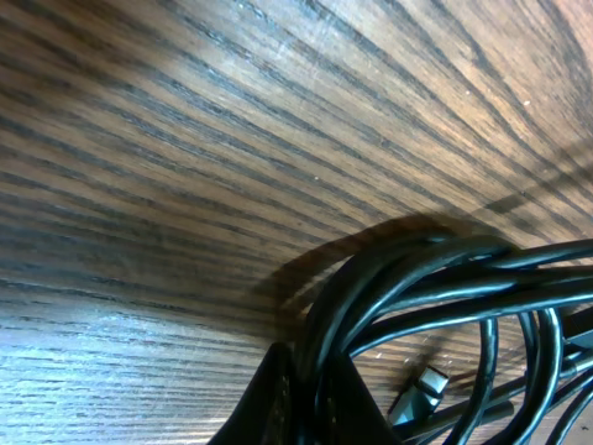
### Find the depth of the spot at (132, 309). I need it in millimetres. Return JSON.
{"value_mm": 79}

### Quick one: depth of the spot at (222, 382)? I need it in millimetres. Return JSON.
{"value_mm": 101}

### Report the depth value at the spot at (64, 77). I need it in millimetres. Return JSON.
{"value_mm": 54}

